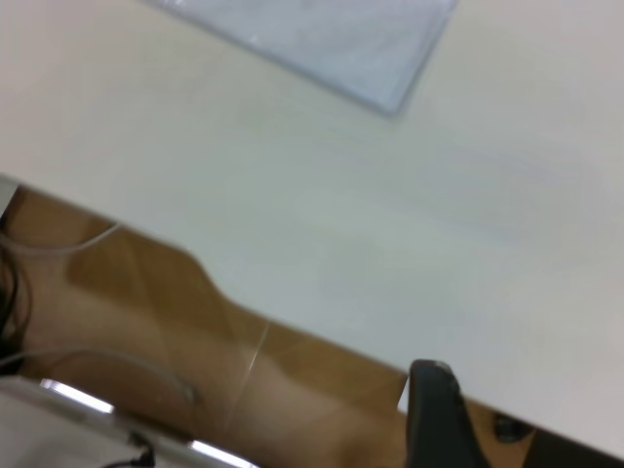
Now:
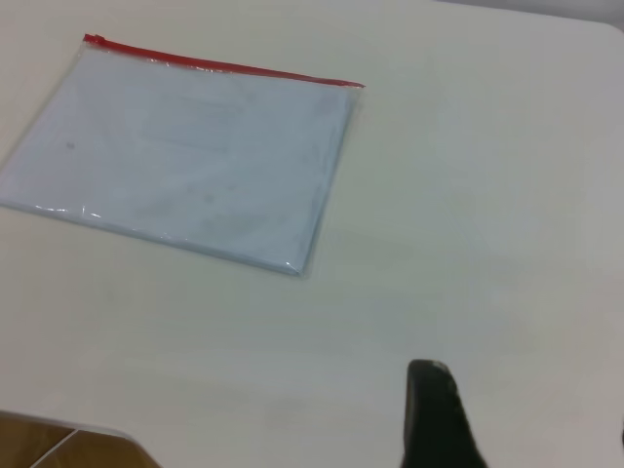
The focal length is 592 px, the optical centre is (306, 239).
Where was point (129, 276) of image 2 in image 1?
[209, 81]
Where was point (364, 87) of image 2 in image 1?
out of view
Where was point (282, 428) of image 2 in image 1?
[342, 272]
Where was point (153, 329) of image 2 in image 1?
[227, 144]
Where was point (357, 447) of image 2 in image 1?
[415, 306]
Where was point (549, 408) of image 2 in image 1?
out of view
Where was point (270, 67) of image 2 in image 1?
out of view
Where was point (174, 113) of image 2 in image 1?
out of view
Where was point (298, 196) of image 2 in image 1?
[410, 19]
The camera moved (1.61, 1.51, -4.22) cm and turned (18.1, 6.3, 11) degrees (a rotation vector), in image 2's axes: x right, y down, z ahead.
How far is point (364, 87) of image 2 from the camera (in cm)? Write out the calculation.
Match in image 1: out of view, so can't triangulate
Estimated depth: about 64.9 cm
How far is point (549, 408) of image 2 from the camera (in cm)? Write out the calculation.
Match in image 1: out of view, so can't triangulate
Estimated depth: about 47.1 cm
